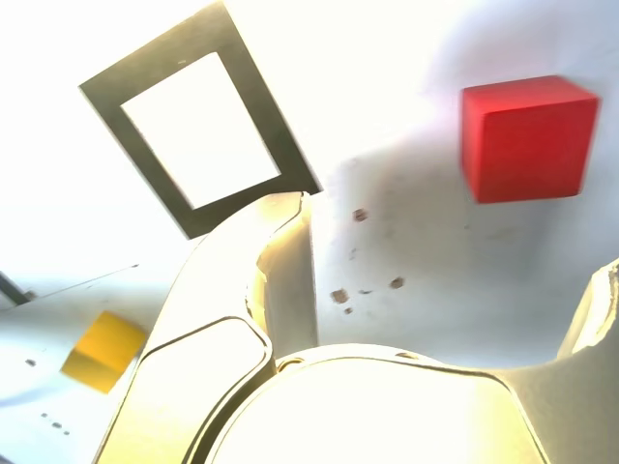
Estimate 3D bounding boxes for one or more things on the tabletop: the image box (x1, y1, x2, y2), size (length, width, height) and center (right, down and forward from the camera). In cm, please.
1. red cube: [461, 76, 599, 203]; [4.1, 4.0, 4.1]; [8.8, -4.2, 16.3] cm

